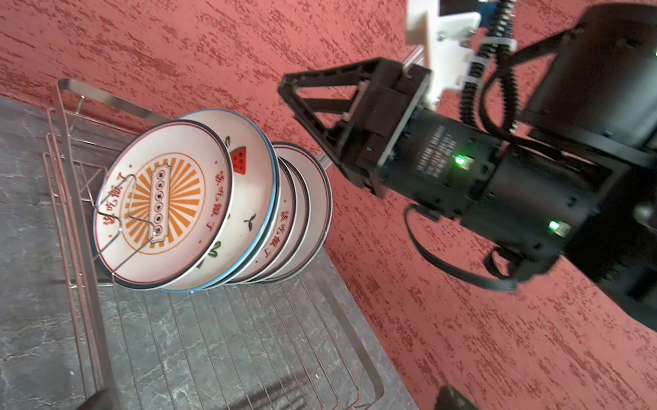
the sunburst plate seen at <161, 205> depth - 329 millimeters
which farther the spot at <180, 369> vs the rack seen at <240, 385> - the rack seen at <240, 385>
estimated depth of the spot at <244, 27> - 521 millimeters
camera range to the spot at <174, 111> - 553 millimeters
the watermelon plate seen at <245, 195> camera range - 341 millimeters
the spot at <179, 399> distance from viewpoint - 302 millimeters
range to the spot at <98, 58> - 421 millimeters
